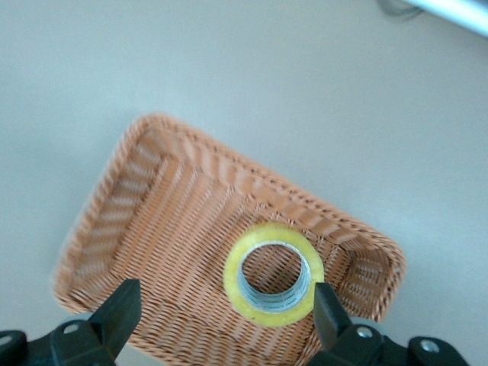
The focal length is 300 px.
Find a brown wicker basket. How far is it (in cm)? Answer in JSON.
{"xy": [177, 196], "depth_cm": 37.7}
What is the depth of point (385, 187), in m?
0.378
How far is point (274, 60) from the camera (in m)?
0.373
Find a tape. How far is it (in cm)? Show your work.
Position in the image: (282, 309)
Edge pixels: (250, 320), (295, 231)
Size in the image = √((295 - 250)² + (320 - 231)²) = 100 px
Real size ≈ 11.2 cm
Depth = focal length · real size / size in the image = 300 · 11.2 / 100 = 33.6 cm
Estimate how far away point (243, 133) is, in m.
0.375
